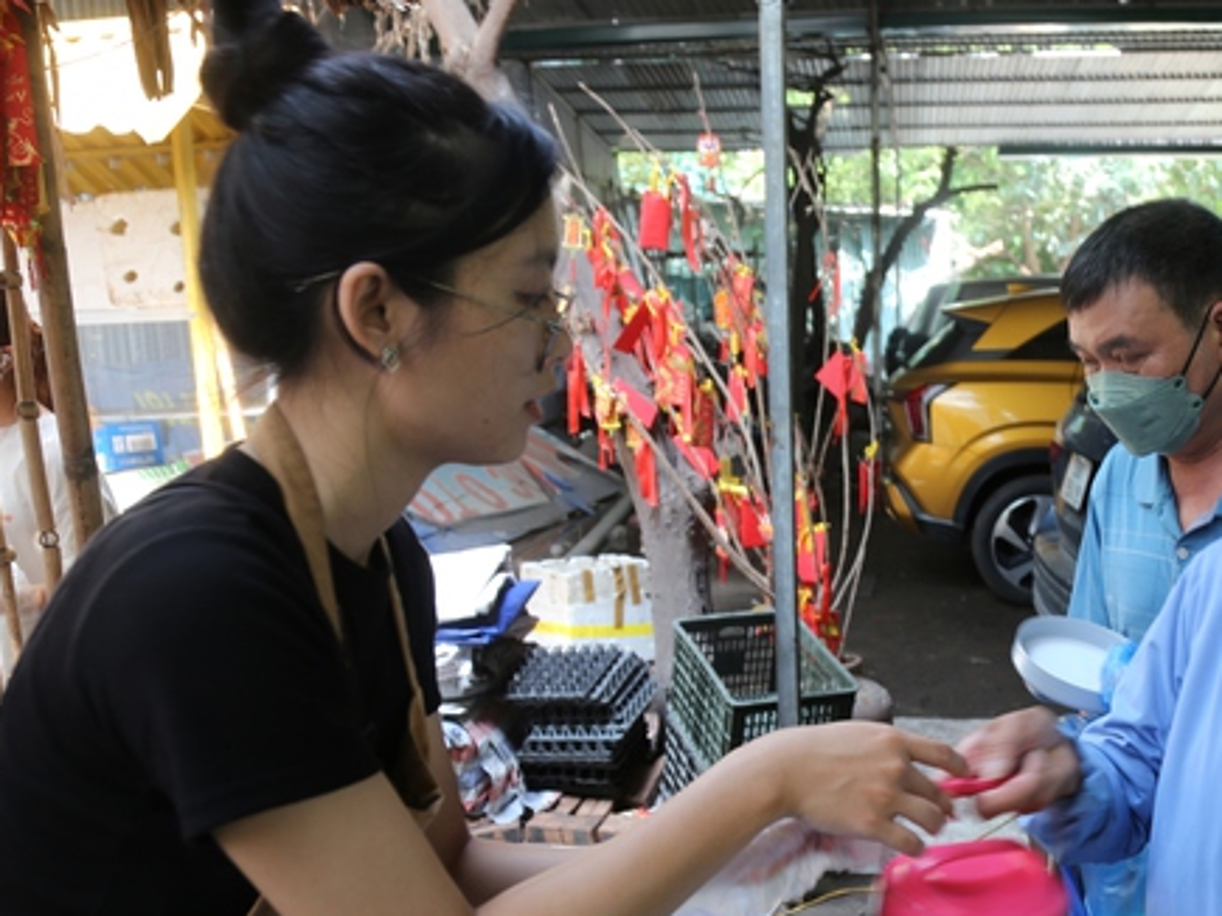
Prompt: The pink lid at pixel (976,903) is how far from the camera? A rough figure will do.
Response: roughly 111 cm

